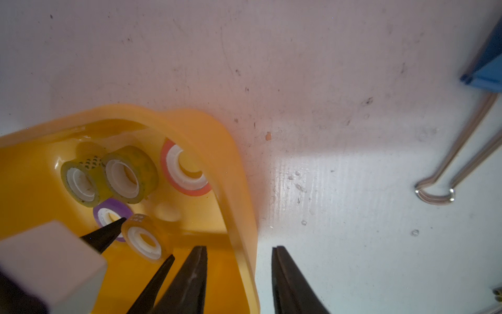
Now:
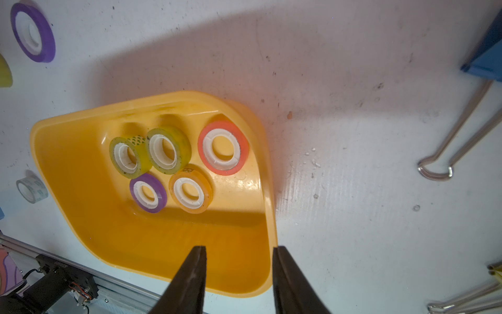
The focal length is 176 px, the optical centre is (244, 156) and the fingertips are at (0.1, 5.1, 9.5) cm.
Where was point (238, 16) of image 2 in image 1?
[199, 23]
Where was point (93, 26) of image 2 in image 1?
[30, 39]
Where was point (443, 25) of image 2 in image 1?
[440, 29]
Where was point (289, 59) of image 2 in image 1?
[262, 72]
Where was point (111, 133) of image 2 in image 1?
[65, 155]
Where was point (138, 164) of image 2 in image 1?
[96, 191]
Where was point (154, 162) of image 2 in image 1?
[114, 190]
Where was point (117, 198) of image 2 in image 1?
[83, 229]
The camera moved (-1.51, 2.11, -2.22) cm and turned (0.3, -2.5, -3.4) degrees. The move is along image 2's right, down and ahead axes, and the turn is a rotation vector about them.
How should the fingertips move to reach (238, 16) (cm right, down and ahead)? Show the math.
Match in image 1: (199, 23)
Lens distortion: small
Without the rotation = (199, 23) rotated by (-0.3, 2.5, 3.4) degrees = (215, 23)
Disparity in x = 215 − 238 = -23 px
Pixels from centre = 215 − 244 = -29 px
Depth = (focal length × move right − pixels from centre × move ahead) / disparity = (176 × (-1.51) − (-29) × (-2.22)) / (-23) = (-265.76 − 64.38) / (-23) = -330.14 / (-23) = 14.4 cm
Right of the camera ≈ -0.5 cm
Down from the camera ≈ -10.8 cm
From the fingertips = (right, down, depth) − fingertips = (-0.5, -10.8, 14.4) − (0.1, 5.1, 9.5) = (-0.6, -15.9, 4.9) cm
Between the fingers? no
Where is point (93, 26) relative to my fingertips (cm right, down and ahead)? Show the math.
Match in image 1: (30, 39)
Lens distortion: small
Without the rotation = (30, 39) rotated by (-0.3, 2.5, 3.4) degrees = (56, 34)
Disparity in x = 56 − 93 = -37 px
Pixels from centre = 56 − 244 = -188 px
Depth = (focal length × move right − pixels from centre × move ahead) / disparity = (176 × (-1.51) − (-188) × (-2.22)) / (-37) = (-265.76 − 417.36) / (-37) = -683.12 / (-37) = 18.5 cm
Right of the camera ≈ -16.0 cm
Down from the camera ≈ -12.8 cm
From the fingertips = (right, down, depth) − fingertips = (-16.0, -12.8, 18.5) − (0.1, 5.1, 9.5) = (-16.1, -17.9, 9.0) cm
Between the fingers? no
